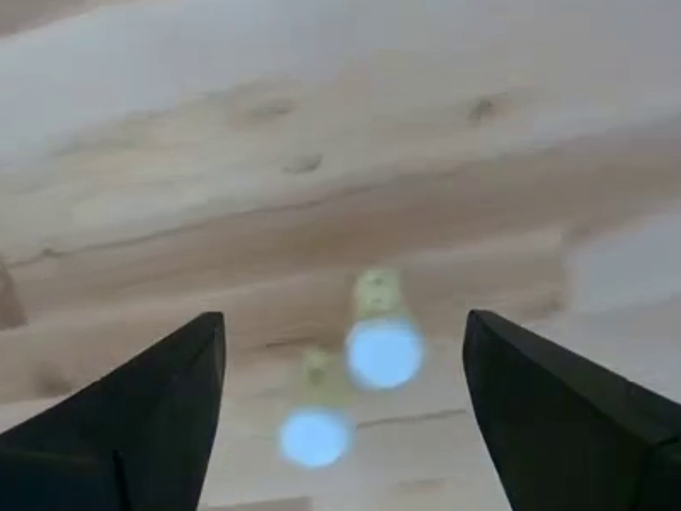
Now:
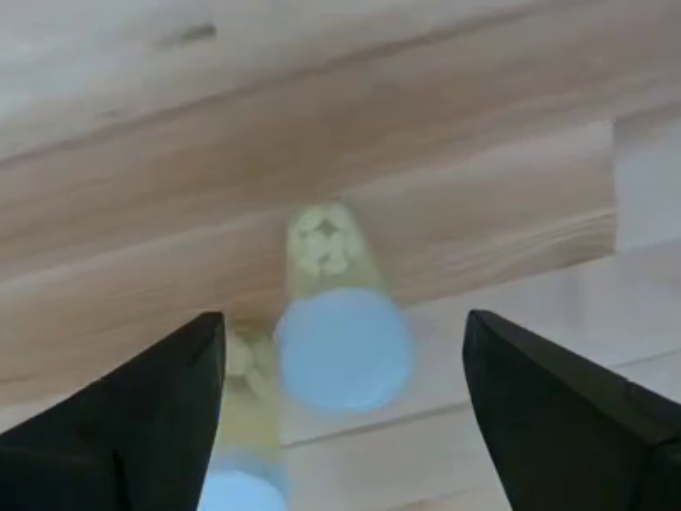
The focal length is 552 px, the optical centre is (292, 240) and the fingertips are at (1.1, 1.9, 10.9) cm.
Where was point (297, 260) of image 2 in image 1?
[360, 299]
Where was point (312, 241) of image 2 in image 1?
[371, 288]
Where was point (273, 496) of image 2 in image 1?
[337, 431]
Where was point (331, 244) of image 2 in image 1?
[382, 291]
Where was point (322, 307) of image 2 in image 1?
[373, 329]
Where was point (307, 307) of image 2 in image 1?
[363, 328]
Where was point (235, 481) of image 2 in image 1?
[315, 420]
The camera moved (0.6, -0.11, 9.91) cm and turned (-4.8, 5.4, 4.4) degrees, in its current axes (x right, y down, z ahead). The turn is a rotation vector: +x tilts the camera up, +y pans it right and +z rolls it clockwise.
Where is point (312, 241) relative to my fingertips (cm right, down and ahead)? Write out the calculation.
In image 1: (371, 288)
Lens distortion: small
Without the rotation = (371, 288) rotated by (4.8, -5.4, -4.4) degrees = (320, 237)
Disparity in x = 320 - 312 = 8 px, too small to triangulate
Estimated depth ~ 13.9 cm
Right of the camera = (x - centre x) * depth / focal length = (312 - 292) * 13.9 / 552 = 0.5 cm
Down from the camera = (y - centre y) * depth / focal length = (241 - 240) * 13.9 / 552 = 0.0 cm
Offset = (right, down, depth) - fingertips = (0.5, 0.0, 13.9) - (1.1, 1.9, 10.9) = (-0.6, -1.9, 3.0) cm
Between the fingers? no
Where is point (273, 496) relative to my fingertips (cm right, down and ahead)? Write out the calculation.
In image 1: (337, 431)
Lens distortion: small
Without the rotation = (337, 431) rotated by (4.8, -5.4, -4.4) degrees = (297, 378)
Disparity in y = 378 - 496 = -118 px
Pixels from centre = 378 - 240 = 138 px
Depth = (focal length * move down - pixels from centre * move ahead) / disparity = (552 * (-0.11) - 138 * 9.91) / (-118) = (-60.72 - 1367.58) / (-118) = -1428.3 / (-118) = 12.1 cm
Right of the camera = (x - centre x) * depth / focal length = (273 - 292) * 12.1 / 552 = -0.4 cm
Down from the camera = (y - centre y) * depth / focal length = (496 - 240) * 12.1 / 552 = 5.6 cm
Offset = (right, down, depth) - fingertips = (-0.4, 5.6, 12.1) - (1.1, 1.9, 10.9) = (-1.5, 3.7, 1.2) cm
Between the fingers? no
